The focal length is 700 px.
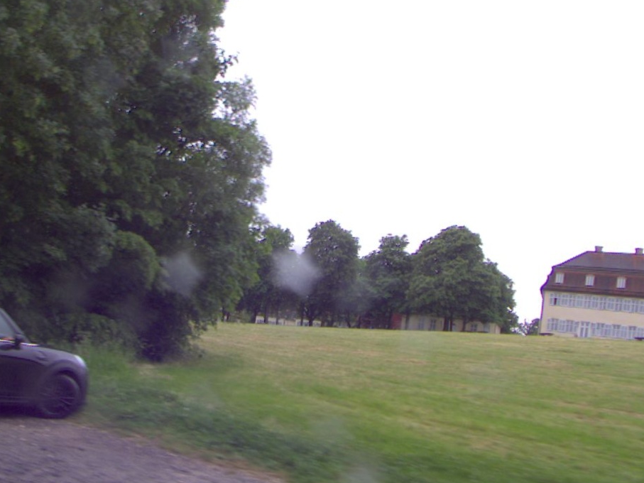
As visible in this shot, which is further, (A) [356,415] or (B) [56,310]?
(B) [56,310]

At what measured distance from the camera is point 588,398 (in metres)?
19.1

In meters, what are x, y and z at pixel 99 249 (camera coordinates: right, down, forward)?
(-4.78, 0.15, 14.66)

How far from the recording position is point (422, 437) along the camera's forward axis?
1073 centimetres

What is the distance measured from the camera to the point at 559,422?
14.2 metres

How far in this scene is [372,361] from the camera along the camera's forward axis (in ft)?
87.0

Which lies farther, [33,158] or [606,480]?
[33,158]

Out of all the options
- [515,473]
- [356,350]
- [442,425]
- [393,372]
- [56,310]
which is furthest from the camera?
[356,350]

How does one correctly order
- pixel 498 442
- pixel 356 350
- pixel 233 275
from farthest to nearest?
pixel 356 350
pixel 233 275
pixel 498 442

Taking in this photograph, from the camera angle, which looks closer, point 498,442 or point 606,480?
point 606,480

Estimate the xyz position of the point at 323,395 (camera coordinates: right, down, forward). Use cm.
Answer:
(2, 312, 1470)

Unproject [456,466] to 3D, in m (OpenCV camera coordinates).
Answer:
(1.65, 2.67, 8.71)

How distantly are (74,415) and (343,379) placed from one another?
1067 cm

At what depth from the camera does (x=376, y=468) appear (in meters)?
7.94

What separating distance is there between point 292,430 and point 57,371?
3347mm

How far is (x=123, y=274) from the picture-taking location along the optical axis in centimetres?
1933

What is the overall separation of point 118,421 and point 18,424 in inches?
55.4

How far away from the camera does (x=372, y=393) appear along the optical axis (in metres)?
15.5

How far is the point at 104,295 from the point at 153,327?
1665 millimetres

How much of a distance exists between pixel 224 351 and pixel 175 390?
1527 centimetres

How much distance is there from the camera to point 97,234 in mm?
15022

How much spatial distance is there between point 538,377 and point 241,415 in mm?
16449

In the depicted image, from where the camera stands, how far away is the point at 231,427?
8.97 meters
